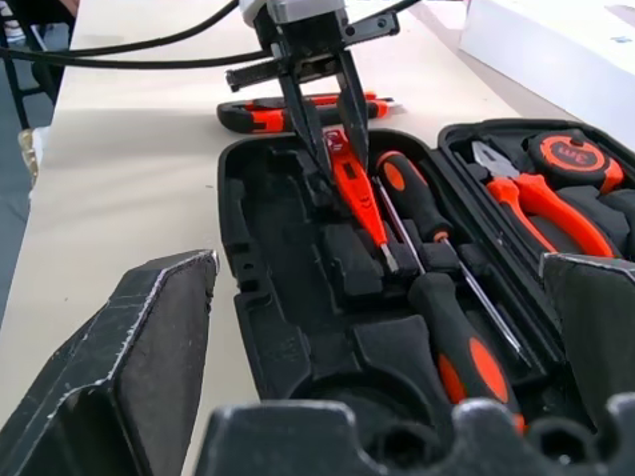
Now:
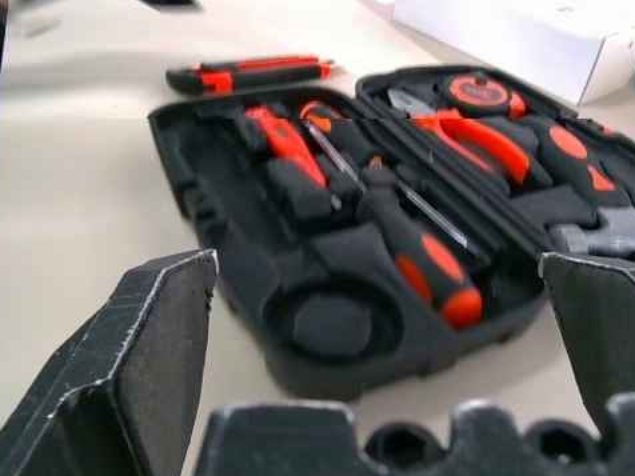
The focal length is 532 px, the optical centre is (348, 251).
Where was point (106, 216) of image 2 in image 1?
hidden
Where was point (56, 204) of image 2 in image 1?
[102, 258]
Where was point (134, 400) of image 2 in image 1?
on the gripper
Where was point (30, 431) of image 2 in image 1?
on the gripper
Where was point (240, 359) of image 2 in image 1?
hidden
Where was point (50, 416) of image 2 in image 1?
on the gripper
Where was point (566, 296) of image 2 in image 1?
on the gripper
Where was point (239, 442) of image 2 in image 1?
on the gripper
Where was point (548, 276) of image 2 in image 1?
on the gripper
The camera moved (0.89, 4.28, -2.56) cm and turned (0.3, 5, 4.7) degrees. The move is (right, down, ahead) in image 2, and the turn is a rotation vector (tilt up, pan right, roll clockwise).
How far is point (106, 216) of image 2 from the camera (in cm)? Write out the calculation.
In image 1: hidden, so can't triangulate
Depth by eye ≈ 29.1 cm
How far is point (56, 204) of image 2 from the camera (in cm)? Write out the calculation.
In image 1: (102, 258)
Lens distortion: small
Without the rotation = (102, 258) rotated by (-0.3, -5, -4.7) degrees = (45, 284)
Disparity in y = 284 − 204 = 80 px
Pixels from centre = 284 − 251 = 33 px
Depth = (focal length × move down − pixels from centre × move ahead) ÷ disparity = (532 × 4.28 − 33 × (-2.56)) ÷ 80 = (2276.96 − (-84.48)) ÷ 80 = 2361.44 ÷ 80 = 29.5 cm
